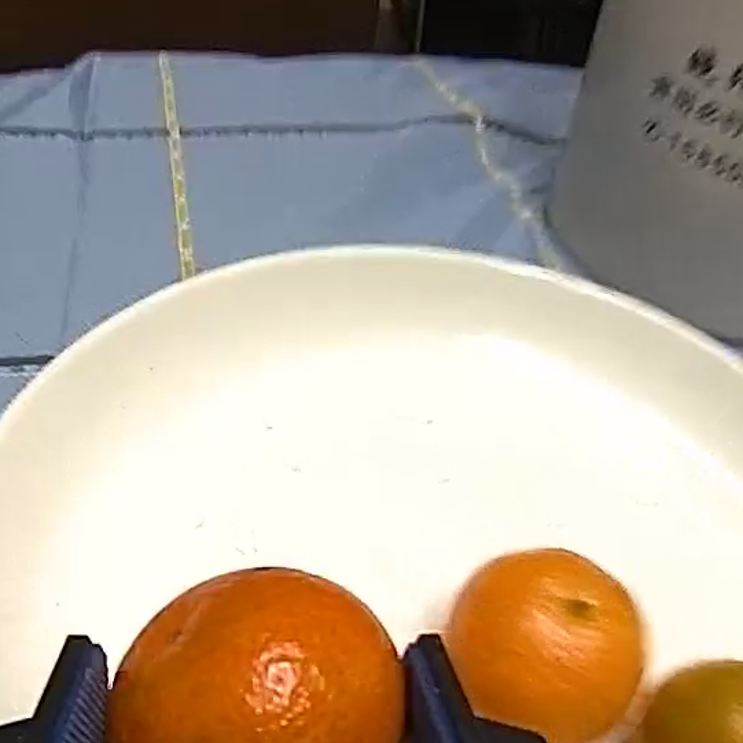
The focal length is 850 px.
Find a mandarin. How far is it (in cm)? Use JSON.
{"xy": [258, 696], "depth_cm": 10.4}
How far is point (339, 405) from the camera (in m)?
0.251
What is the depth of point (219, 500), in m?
0.224
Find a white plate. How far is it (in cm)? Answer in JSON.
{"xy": [372, 418], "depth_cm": 25.1}
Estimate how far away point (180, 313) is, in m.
0.238
